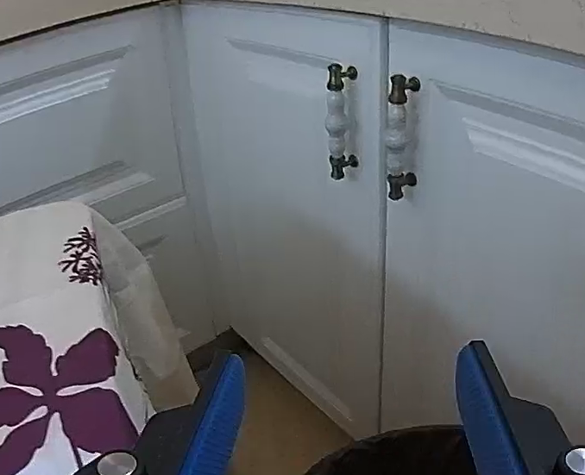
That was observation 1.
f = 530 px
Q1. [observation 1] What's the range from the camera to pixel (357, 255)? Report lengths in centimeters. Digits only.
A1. 61.0

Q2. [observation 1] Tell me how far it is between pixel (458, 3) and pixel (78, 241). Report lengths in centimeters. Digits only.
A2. 32.7

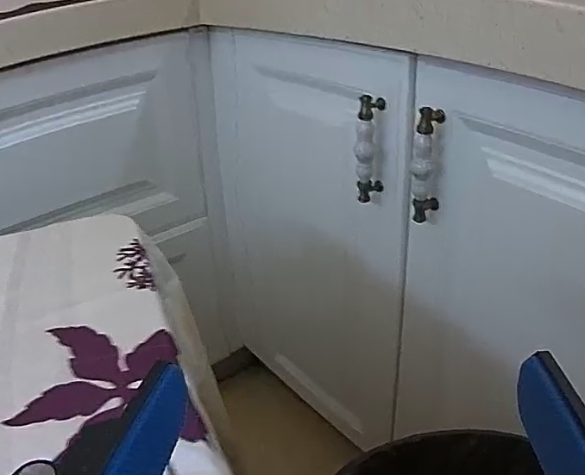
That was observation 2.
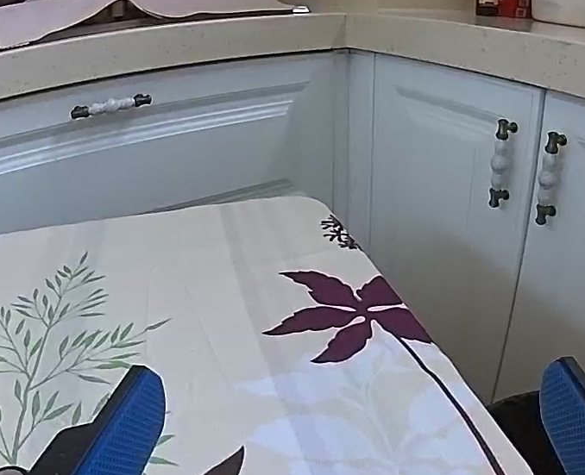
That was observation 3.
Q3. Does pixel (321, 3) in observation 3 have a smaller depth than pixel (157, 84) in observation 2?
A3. No.

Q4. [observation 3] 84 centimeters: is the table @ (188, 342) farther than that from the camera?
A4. No.

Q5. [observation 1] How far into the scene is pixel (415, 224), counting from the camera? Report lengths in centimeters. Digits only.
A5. 51.3

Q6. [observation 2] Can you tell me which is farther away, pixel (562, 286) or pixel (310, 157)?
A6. pixel (310, 157)

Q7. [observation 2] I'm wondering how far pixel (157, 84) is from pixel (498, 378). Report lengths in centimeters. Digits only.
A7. 61.5

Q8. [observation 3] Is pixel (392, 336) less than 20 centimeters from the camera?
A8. No.

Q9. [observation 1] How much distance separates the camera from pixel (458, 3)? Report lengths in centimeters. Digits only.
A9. 34.2

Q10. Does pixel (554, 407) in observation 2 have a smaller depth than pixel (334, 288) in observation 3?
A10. Yes.

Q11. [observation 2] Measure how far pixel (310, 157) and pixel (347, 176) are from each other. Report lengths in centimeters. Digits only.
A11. 6.7

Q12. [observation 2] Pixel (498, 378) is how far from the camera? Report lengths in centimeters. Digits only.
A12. 53.6

